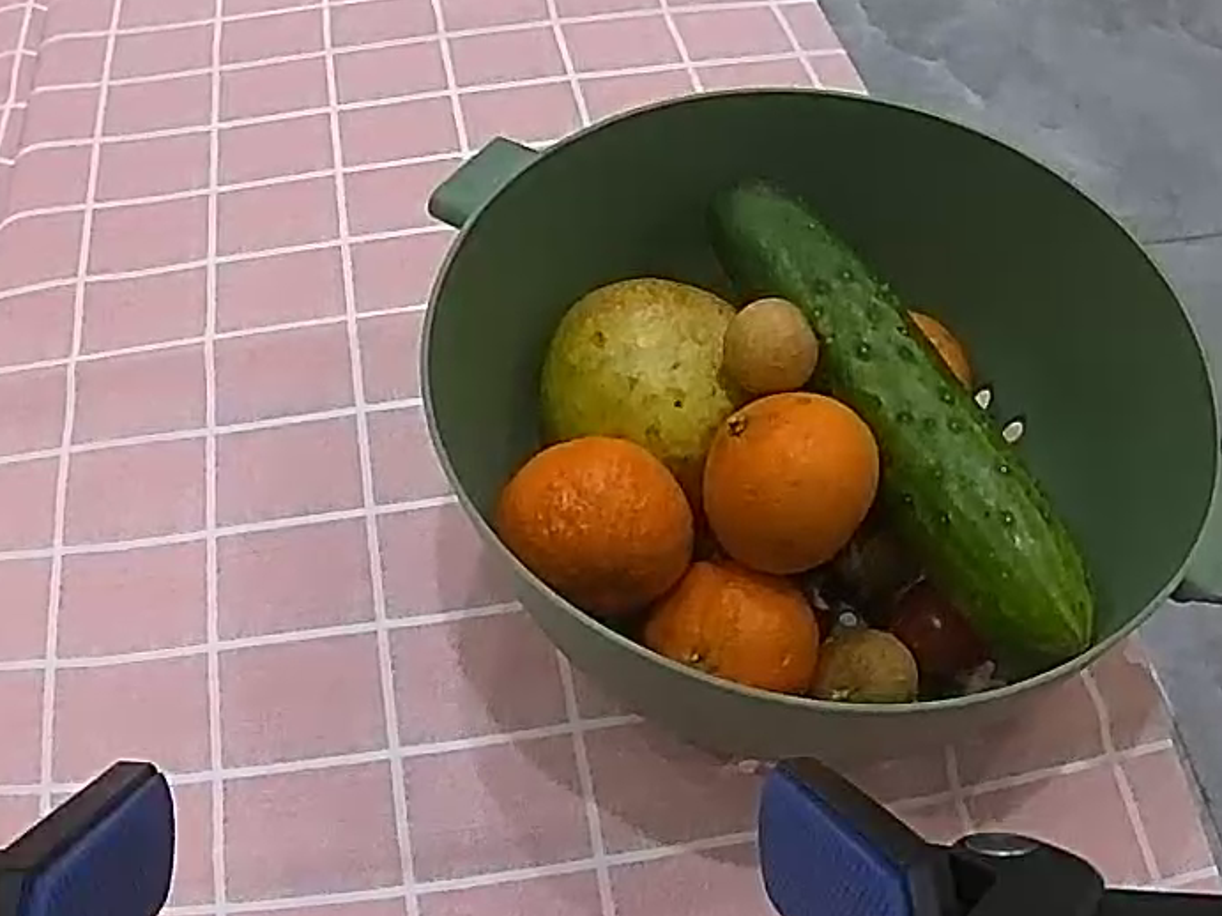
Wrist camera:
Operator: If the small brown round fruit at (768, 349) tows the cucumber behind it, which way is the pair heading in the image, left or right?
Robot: left
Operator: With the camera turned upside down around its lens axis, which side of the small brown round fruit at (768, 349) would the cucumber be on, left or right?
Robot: left
